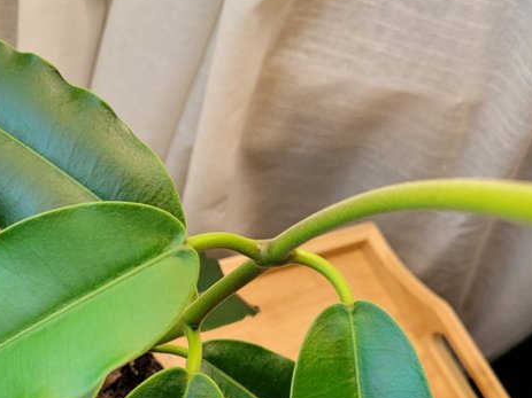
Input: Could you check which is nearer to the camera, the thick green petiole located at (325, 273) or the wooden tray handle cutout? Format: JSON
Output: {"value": "thick green petiole"}
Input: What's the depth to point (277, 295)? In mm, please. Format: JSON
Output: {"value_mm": 956}
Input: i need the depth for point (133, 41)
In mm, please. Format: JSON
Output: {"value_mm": 919}
